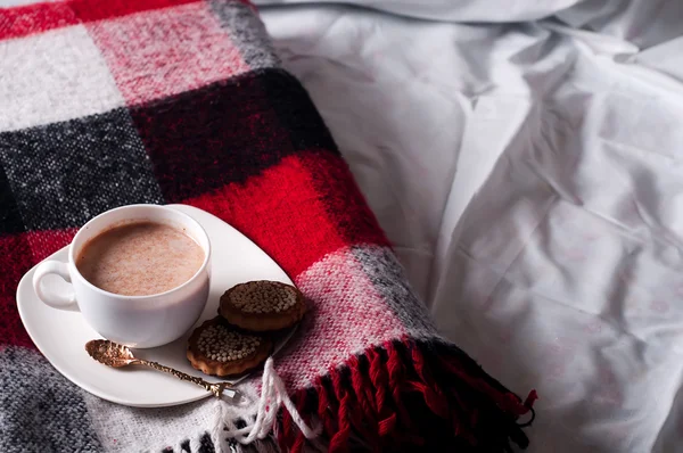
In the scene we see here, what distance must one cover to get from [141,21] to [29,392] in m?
0.58

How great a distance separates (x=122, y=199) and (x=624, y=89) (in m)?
0.78

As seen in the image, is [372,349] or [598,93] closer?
[372,349]

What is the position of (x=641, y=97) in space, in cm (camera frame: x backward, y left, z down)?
(-107, -46, -20)

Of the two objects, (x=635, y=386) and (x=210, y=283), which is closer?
(x=210, y=283)

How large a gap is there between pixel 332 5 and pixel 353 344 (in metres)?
0.81

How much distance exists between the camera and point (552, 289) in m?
0.82

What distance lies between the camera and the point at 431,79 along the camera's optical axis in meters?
1.11

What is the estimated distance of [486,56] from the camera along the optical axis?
1.16m

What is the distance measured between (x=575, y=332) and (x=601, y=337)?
1.1 inches

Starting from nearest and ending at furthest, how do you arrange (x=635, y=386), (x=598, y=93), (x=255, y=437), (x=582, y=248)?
(x=255, y=437) → (x=635, y=386) → (x=582, y=248) → (x=598, y=93)

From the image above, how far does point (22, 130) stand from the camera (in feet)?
2.57

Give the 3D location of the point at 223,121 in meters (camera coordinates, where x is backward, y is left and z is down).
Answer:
(-0.83, 0.14, -0.12)

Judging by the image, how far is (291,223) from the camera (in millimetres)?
718

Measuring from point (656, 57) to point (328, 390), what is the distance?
2.86 feet

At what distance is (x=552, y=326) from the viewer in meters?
0.78

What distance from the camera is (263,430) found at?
531 millimetres

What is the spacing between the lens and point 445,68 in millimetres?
1120

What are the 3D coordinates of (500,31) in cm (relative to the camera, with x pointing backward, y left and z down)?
(-120, -27, -33)

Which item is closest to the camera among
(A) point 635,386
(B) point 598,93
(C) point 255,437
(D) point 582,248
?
(C) point 255,437

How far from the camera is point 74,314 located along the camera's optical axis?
0.60m

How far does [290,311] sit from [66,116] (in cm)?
41

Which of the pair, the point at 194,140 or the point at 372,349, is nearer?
the point at 372,349
